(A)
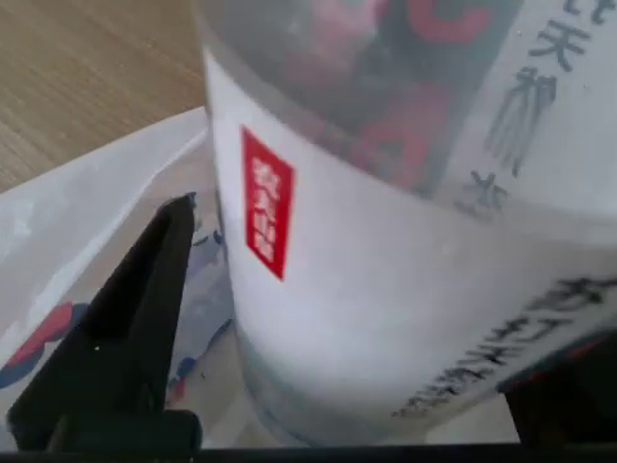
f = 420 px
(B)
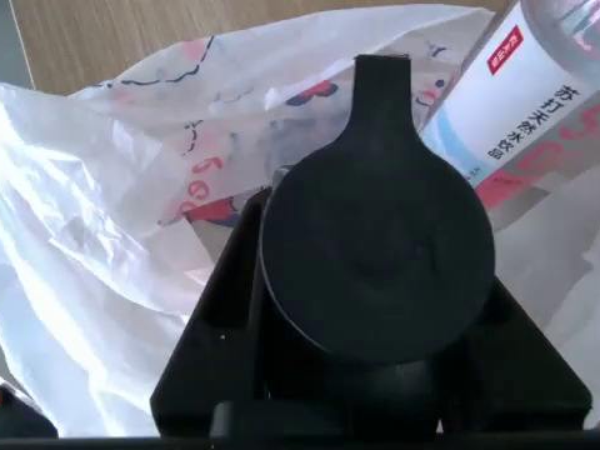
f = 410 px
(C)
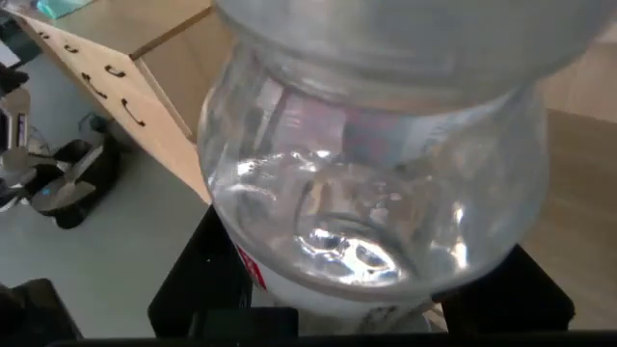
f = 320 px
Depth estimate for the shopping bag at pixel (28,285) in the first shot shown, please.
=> Around 9.8 cm
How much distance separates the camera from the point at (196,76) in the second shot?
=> Around 19.8 cm
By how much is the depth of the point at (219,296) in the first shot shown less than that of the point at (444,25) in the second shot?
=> 5.1 cm
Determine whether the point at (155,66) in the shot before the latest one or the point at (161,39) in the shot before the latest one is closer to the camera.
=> The point at (155,66) in the shot before the latest one
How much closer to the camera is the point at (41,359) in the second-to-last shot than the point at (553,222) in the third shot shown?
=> 28.2 cm
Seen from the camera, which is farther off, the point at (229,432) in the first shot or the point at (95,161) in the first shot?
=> The point at (229,432) in the first shot
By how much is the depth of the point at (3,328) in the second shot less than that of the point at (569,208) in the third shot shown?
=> 28.7 cm
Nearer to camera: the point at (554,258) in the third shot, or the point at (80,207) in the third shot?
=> The point at (554,258) in the third shot
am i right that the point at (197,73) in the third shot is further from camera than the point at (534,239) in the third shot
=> Yes
